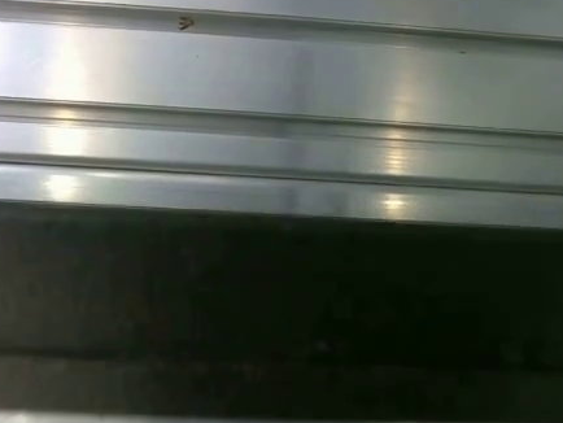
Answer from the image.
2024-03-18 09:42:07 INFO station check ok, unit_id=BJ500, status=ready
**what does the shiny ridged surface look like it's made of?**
metal, by the look of it

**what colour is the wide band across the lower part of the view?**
it's a very dark, nearly black colour.

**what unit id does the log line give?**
the unit id in the log is BJ500.

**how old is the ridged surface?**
can't tell from a photo

**Need depth of the spot at <230, 73> from the camera. Measure in cm.**
20.5 cm

**Estimate the distance from the camera to pixel <375, 70>. Measure in cm.**
21.3 cm

